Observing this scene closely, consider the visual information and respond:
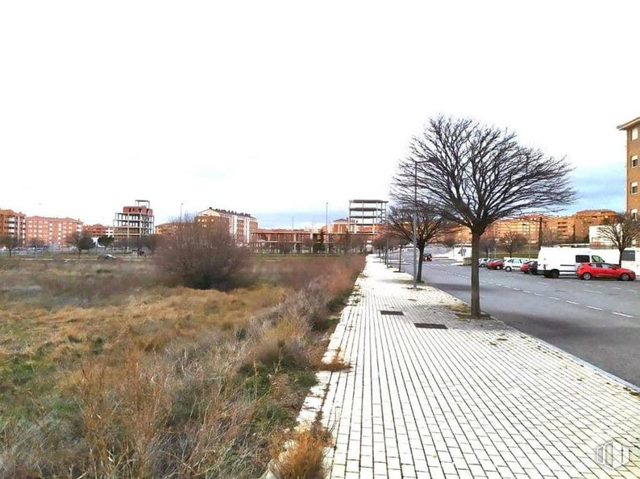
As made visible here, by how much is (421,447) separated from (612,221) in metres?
46.0

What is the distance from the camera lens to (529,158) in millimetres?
12984

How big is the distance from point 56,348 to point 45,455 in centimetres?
947

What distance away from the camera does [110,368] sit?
670 cm

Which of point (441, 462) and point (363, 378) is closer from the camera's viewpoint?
point (441, 462)

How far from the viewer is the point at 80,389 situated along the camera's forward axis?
3.99m

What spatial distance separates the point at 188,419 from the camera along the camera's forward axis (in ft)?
13.9

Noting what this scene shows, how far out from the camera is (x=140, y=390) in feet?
12.8

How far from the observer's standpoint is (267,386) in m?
5.96

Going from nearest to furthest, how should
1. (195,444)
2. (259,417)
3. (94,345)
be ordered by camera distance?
(195,444), (259,417), (94,345)

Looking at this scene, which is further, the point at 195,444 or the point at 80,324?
the point at 80,324

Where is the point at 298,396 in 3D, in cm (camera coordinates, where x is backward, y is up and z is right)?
(-567, -194, -26)

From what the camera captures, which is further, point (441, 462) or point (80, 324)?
point (80, 324)

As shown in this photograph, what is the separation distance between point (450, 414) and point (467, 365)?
2726 millimetres

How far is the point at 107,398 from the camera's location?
13.8 ft

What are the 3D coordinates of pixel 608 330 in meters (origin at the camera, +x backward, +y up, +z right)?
(-11.59, -2.30, 7.30)

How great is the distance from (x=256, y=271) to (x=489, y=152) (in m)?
20.8

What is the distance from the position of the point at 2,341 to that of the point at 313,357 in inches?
389

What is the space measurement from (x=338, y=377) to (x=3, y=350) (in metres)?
9.18

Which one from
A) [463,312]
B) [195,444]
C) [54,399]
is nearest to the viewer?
[195,444]

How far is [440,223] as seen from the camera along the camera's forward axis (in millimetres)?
27094

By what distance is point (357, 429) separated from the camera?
15.4 ft

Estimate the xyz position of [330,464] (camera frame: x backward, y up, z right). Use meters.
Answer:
(-3.84, -1.88, 0.09)
